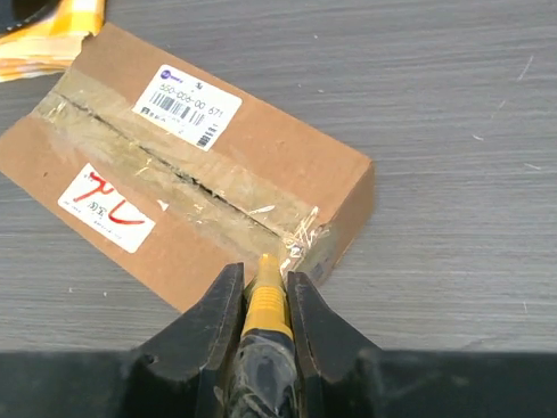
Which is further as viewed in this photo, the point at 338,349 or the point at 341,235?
the point at 341,235

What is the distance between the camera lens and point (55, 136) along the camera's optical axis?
0.335 metres

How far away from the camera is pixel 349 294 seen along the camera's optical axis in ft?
1.130

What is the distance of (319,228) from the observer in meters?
0.270

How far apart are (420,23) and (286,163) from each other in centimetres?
23.9

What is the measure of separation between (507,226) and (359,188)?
0.140 metres

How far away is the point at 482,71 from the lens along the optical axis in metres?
0.398

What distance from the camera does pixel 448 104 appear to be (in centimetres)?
39.2

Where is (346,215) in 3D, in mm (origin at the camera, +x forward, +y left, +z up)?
(297, -45, -5)

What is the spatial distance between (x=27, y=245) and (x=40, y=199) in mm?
123

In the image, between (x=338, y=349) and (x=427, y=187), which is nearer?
(x=338, y=349)

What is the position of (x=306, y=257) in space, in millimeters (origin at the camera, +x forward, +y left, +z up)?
(271, -17, -30)

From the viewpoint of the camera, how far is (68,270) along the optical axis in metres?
0.394

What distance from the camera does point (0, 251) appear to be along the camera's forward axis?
1.359ft

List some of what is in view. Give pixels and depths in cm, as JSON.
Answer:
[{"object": "yellow-and-black cutter", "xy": [268, 310], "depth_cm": 10.2}]

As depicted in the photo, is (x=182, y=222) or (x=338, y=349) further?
(x=182, y=222)

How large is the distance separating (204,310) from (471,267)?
0.285 meters

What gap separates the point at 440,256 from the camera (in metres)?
0.343
